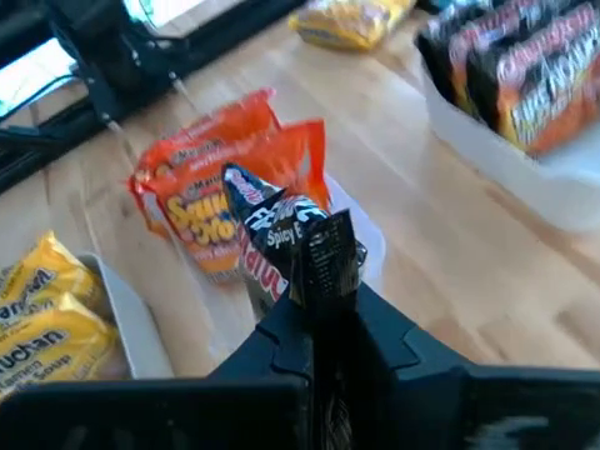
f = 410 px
Which one is more distant from the lens: the spot at <13, 340> or the spot at <10, 174>?
=> The spot at <10, 174>.
Can you tell if the spot at <6, 308> is more than 20 centimeters away from the camera? True or false?
=> True.
Need the farther of the spot at <154, 226> and the spot at <139, 376> from the camera.
=> The spot at <154, 226>.
Tell me the distance between the spot at <10, 174> and the spot at <279, 156>. A rough figure will do.
=> About 46 centimeters.
